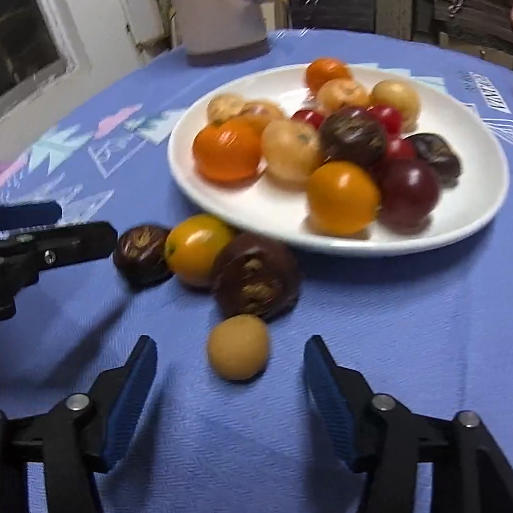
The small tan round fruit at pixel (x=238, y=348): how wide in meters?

0.026 metres.

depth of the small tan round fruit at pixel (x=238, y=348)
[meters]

0.120 metres.

